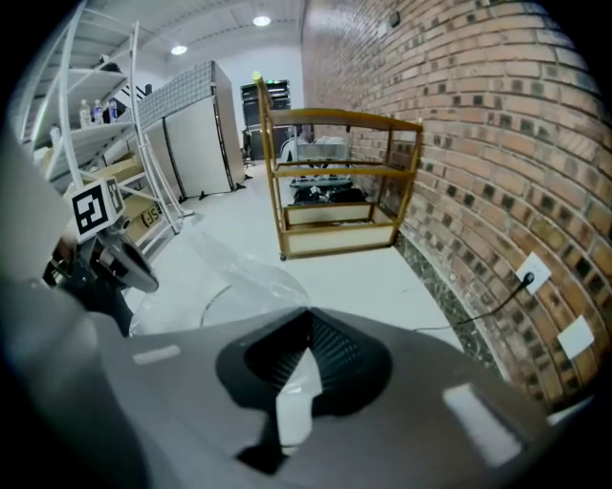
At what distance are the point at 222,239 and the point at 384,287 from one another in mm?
1065

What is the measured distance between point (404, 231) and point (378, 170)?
0.403 m

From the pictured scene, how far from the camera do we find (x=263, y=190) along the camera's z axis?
1.786m

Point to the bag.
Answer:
[234,278]

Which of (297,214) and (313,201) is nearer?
(297,214)

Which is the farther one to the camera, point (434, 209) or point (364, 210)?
point (364, 210)

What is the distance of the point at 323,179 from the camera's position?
4.594ft

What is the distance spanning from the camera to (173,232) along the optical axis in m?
1.040

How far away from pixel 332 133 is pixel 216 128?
4.961 ft

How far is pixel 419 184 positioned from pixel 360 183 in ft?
2.232

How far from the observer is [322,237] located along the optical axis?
2.308 feet

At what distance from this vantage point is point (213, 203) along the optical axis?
1.554m

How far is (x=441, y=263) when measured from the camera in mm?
501

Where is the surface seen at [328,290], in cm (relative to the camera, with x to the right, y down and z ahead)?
(8.9, 22.6, 61.6)

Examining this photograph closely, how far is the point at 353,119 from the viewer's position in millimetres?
459

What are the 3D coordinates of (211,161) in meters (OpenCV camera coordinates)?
(-1.265, -1.026, 1.556)

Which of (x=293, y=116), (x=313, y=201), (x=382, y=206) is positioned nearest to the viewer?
(x=293, y=116)

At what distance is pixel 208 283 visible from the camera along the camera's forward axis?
0.653m
